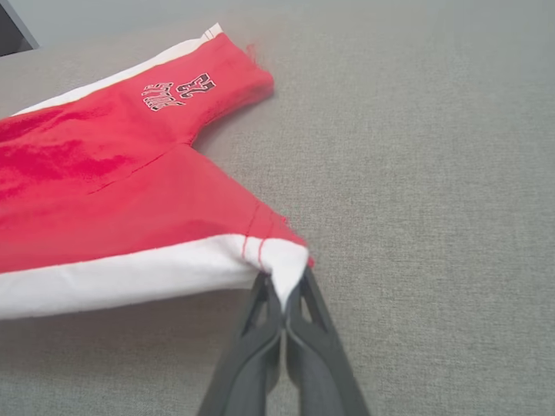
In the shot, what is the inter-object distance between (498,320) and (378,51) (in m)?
0.248

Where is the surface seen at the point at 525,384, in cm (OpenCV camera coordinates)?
(10.1, 7.2, 14.6)

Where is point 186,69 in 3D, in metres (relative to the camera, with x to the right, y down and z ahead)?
(-0.080, -0.121, 0.344)

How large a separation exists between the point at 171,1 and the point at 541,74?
70.3 centimetres

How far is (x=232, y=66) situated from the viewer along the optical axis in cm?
33.4

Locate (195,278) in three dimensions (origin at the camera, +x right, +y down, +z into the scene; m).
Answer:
(-0.026, 0.023, 0.120)

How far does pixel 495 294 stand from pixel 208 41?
0.330 metres

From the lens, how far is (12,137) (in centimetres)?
32.7

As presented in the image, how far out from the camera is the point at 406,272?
191 millimetres

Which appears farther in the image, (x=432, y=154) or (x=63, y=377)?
(x=432, y=154)

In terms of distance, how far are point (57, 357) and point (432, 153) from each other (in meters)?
0.256

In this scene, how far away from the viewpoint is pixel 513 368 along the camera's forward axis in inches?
5.94

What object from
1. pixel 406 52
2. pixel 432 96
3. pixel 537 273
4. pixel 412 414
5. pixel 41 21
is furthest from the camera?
pixel 41 21

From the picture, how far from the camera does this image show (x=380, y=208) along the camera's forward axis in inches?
8.71

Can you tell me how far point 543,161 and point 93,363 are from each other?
10.99 inches

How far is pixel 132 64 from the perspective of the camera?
1.358 ft

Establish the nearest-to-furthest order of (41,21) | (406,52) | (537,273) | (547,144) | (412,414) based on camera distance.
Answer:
(412,414)
(537,273)
(547,144)
(406,52)
(41,21)

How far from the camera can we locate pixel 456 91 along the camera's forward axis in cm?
27.6

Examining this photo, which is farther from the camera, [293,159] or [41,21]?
[41,21]

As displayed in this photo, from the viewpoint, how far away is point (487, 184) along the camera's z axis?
0.215 m

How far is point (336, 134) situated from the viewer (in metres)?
0.271
